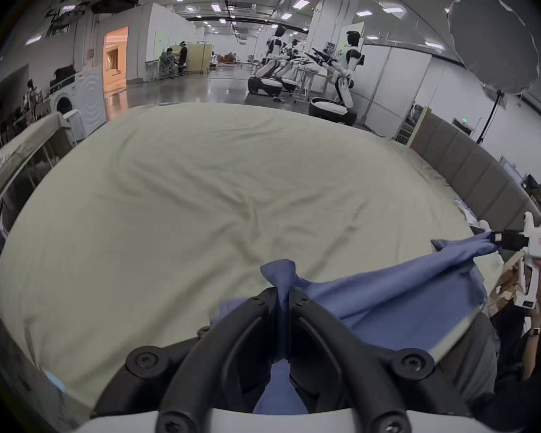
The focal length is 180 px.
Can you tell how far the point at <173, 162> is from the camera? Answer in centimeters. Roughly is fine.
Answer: 40 centimeters
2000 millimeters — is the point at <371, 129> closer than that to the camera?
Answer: nope
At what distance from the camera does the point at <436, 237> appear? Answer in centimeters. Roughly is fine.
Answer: 38 centimeters
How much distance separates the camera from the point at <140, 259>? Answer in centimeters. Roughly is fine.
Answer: 22 centimeters
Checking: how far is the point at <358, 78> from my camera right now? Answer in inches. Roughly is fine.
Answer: 114 inches
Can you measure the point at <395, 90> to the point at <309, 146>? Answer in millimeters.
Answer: 3055 millimeters
